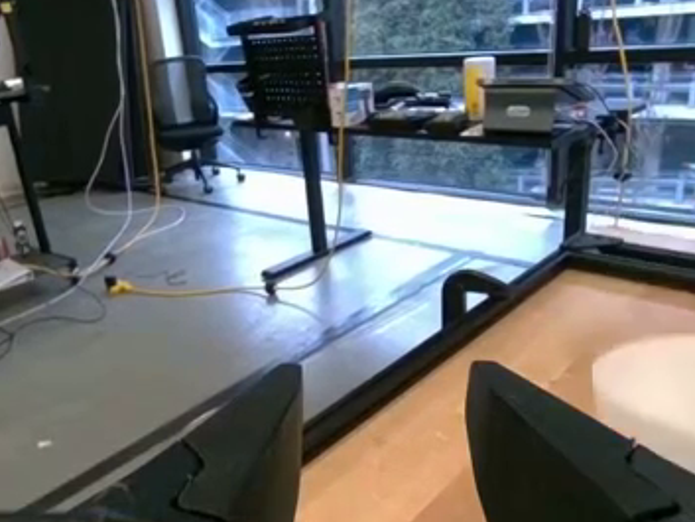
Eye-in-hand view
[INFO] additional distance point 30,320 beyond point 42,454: 0.9 m
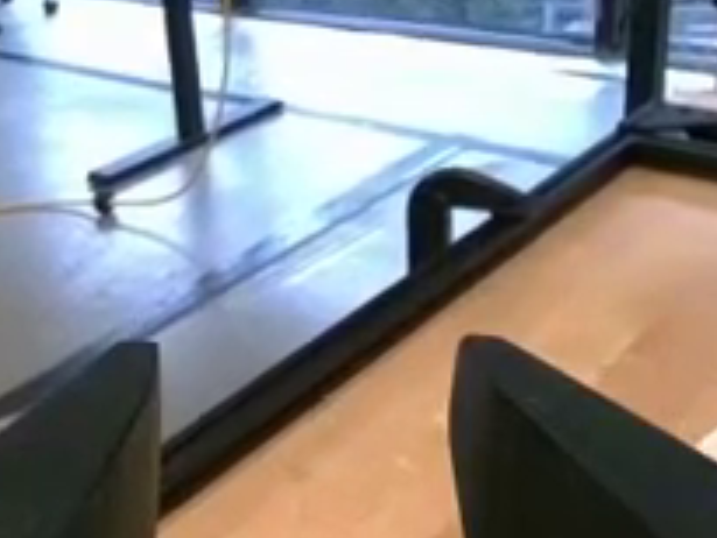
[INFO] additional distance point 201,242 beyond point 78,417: 2.6 m
